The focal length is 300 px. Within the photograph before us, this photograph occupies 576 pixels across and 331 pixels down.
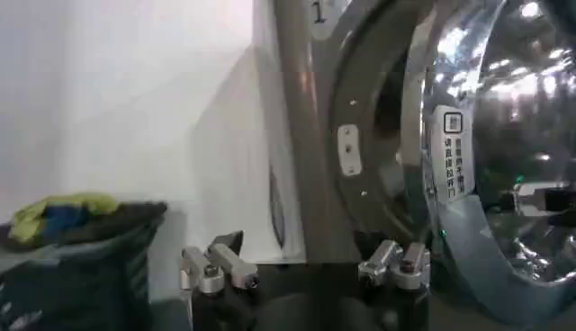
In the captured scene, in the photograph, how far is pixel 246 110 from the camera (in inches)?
46.22

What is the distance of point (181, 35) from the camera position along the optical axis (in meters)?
1.118

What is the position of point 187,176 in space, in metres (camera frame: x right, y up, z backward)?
(-0.391, -0.029, -1.149)

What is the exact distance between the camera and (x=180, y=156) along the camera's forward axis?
1.139 meters

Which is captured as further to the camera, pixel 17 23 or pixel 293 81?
pixel 17 23

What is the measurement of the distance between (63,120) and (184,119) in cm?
41.8

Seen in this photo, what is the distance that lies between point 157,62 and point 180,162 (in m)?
0.381

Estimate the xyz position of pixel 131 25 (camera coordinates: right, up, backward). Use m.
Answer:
(-0.578, 0.530, -1.085)

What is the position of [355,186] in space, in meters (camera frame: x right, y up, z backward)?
(0.111, -0.029, -0.493)

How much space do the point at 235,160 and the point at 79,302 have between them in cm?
65.5

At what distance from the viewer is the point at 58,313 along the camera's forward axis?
81.6 cm

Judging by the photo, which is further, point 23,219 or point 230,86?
point 230,86

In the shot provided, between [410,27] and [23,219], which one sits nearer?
[410,27]

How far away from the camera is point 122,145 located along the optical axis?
1.099 meters

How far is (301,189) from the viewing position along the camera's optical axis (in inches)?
19.30

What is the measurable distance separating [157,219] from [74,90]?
563mm

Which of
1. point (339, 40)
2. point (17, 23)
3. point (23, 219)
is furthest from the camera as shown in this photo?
point (17, 23)

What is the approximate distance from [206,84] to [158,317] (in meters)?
0.871

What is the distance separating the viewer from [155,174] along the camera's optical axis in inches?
44.36

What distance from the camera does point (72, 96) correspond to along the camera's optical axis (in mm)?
1060

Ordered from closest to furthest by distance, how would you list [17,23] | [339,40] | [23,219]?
[339,40], [23,219], [17,23]

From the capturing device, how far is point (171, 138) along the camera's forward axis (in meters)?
1.128

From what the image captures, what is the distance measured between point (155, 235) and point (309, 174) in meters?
0.890
